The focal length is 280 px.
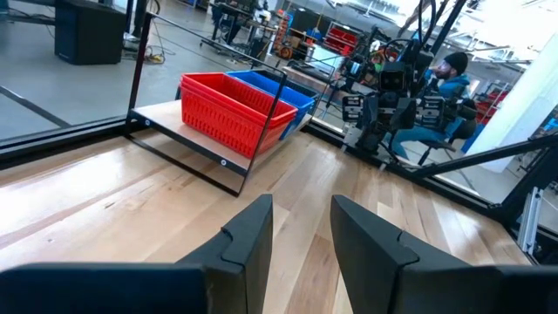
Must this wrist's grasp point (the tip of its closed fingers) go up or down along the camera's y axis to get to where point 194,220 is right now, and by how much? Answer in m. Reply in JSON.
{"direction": "down", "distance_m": 0.051}

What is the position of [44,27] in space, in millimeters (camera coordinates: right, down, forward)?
(-2958, -1657, 3502)

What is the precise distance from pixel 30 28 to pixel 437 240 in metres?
4.653

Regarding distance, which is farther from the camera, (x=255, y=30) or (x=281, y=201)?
(x=255, y=30)

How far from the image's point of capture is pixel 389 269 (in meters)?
0.063

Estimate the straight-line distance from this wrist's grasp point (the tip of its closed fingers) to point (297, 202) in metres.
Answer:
0.331

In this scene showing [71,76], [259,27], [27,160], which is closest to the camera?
[27,160]

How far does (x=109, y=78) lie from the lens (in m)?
2.919

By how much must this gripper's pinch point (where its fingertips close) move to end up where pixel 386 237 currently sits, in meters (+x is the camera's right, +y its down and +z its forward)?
(0.016, 0.000, -0.039)

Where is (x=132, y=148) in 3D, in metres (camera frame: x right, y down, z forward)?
(-0.214, -0.016, 0.404)

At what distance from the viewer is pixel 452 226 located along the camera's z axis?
0.560 m

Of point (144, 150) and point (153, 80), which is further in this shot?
point (153, 80)

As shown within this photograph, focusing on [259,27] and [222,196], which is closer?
[222,196]

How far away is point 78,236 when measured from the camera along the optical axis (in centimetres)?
25.6

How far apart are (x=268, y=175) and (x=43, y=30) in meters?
4.416

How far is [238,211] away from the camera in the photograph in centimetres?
37.0

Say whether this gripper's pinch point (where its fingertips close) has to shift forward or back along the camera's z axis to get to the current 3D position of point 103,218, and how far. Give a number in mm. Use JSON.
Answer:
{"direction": "forward", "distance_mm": 173}

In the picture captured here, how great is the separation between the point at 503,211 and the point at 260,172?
1.984 feet

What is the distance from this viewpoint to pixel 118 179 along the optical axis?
339 millimetres

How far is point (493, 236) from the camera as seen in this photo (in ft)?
1.936

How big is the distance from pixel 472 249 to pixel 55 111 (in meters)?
2.566

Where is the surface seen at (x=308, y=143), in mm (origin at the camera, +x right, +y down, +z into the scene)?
(66, -39, 687)

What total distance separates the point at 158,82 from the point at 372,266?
3483 millimetres

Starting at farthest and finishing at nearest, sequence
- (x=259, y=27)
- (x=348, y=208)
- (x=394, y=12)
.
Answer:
(x=259, y=27), (x=394, y=12), (x=348, y=208)

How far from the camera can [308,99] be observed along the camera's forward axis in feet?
1.830

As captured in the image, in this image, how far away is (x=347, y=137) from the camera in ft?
2.476

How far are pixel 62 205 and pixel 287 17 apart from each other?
3.708m
